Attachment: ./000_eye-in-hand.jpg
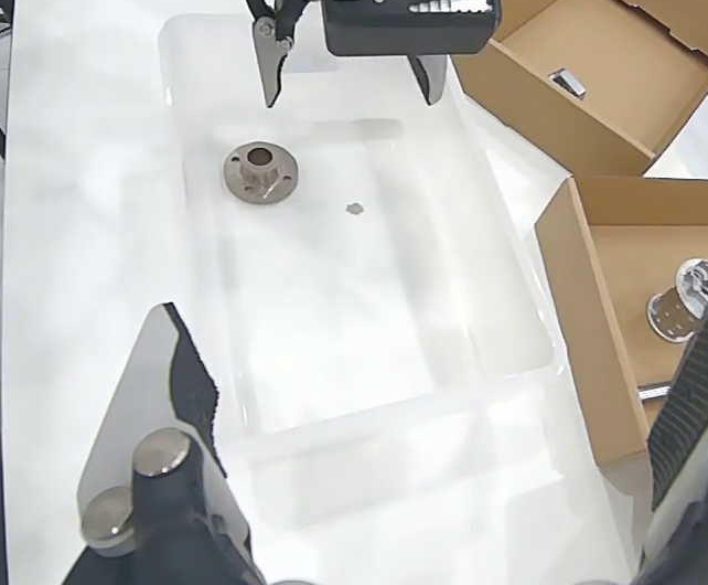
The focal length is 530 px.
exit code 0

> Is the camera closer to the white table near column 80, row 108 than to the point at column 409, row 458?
no
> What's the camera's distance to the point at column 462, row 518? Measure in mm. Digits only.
334
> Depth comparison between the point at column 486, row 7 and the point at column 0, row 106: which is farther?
point at column 0, row 106
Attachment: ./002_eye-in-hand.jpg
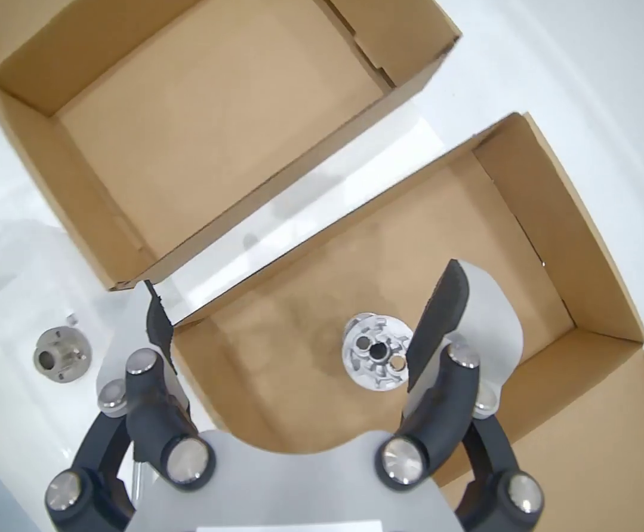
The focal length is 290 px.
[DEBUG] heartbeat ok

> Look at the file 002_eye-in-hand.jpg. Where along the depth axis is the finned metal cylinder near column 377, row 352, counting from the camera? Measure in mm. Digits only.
238
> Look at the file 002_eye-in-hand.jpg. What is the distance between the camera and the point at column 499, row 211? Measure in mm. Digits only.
272
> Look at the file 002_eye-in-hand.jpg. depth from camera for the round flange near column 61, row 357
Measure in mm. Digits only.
258
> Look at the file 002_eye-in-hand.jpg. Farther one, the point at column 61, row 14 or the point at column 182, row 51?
point at column 182, row 51
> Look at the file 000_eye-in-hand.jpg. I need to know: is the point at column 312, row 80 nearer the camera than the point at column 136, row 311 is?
no
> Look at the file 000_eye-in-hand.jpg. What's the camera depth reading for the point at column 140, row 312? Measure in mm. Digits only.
374
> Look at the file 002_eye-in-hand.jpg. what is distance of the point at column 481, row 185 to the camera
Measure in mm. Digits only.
270
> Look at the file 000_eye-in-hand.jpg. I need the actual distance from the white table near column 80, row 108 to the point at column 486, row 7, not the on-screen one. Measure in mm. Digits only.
354
